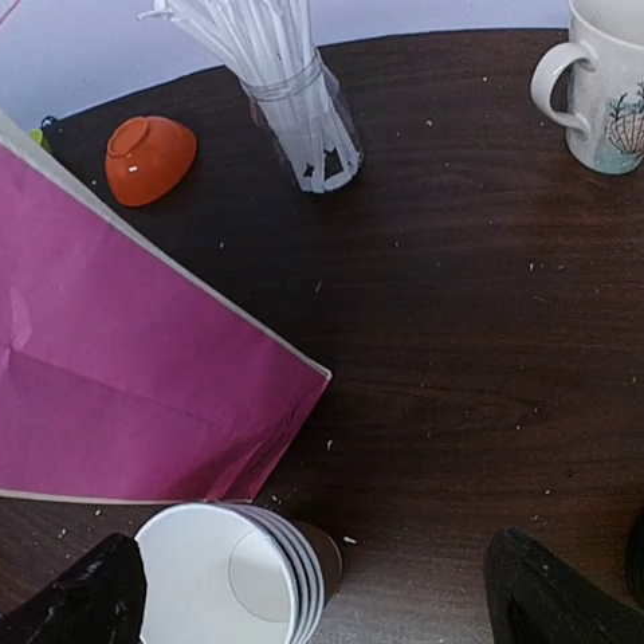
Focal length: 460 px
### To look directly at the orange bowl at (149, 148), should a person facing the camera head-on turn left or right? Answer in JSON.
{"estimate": "right"}

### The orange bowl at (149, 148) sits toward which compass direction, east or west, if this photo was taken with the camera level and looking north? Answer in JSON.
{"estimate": "west"}

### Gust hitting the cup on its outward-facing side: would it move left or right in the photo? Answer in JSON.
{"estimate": "left"}

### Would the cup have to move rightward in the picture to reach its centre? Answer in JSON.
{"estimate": "no"}

